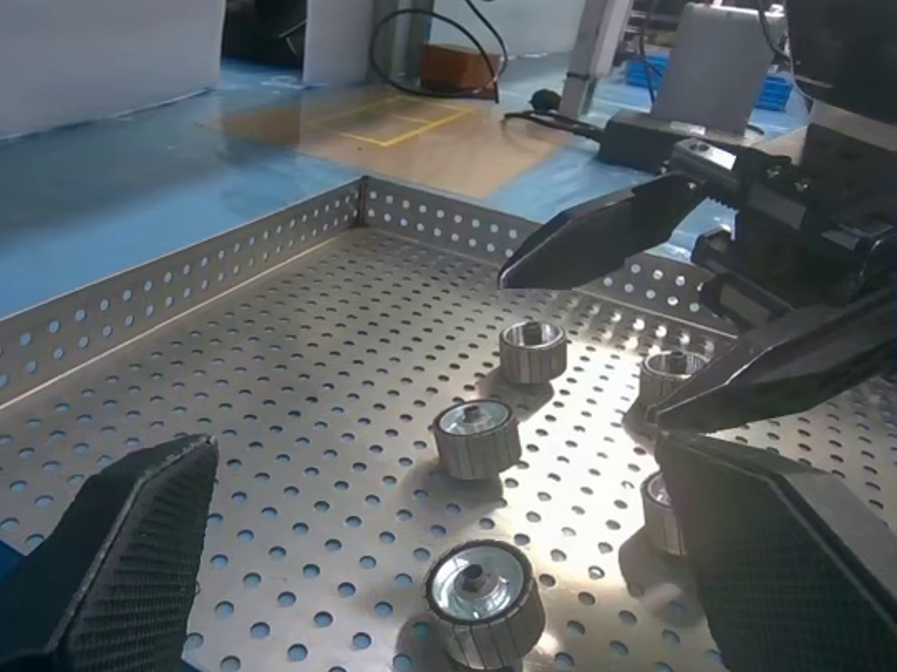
> I want to know how far the rollers is from the camera.
[1] 499 millimeters [2] 957 millimeters [3] 260 millimeters
3
> Let's figure out how wide the rollers is.
[1] 33 millimeters [2] 18 millimeters
1
